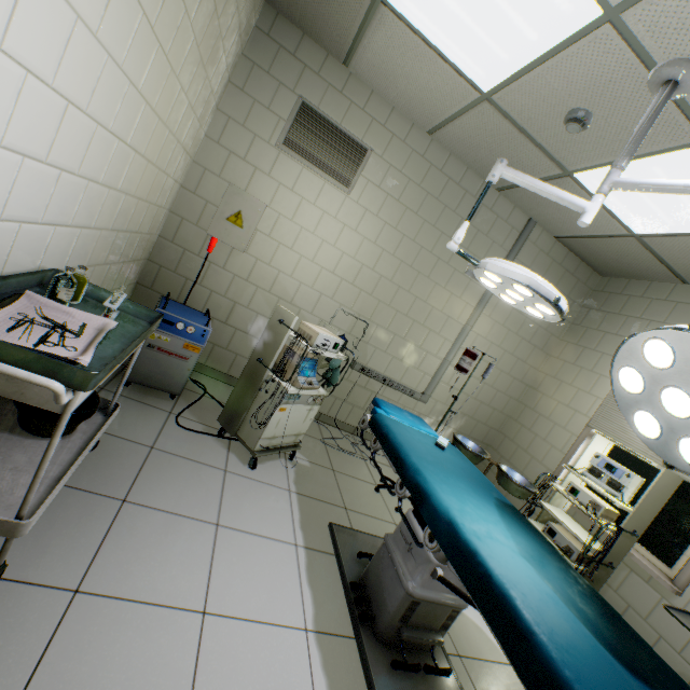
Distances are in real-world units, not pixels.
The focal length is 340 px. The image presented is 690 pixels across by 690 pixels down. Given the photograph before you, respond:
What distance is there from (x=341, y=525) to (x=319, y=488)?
41 centimetres

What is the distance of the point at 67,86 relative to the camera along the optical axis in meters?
1.26

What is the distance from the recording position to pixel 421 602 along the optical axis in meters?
1.73

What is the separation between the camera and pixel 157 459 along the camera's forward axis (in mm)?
2184

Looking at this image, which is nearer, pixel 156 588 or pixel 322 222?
pixel 156 588

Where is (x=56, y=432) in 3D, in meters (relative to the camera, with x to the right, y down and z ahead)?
(-0.93, 0.28, 1.11)

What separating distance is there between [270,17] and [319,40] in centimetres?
46

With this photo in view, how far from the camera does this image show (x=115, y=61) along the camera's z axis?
145cm

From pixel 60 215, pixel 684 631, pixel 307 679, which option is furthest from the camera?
pixel 684 631

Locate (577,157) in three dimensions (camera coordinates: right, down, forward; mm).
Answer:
(1830, -1473, 2717)

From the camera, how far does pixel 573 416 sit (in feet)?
13.3

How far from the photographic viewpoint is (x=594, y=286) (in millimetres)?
4555

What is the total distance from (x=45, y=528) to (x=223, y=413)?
4.29 feet

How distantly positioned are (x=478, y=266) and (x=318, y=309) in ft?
6.61

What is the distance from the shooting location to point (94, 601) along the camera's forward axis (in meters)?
1.33

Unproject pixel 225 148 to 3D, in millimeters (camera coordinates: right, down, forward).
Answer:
(-1095, -1808, 3170)

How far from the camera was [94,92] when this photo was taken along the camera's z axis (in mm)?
1412

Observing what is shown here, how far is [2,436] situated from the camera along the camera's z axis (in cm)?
148

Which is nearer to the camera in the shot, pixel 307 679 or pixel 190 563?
pixel 307 679

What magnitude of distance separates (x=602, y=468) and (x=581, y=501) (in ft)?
1.15

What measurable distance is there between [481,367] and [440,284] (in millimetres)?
1282

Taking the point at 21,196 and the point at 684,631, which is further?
the point at 684,631

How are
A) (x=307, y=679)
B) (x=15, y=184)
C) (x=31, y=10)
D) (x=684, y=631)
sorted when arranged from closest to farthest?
1. (x=31, y=10)
2. (x=15, y=184)
3. (x=307, y=679)
4. (x=684, y=631)
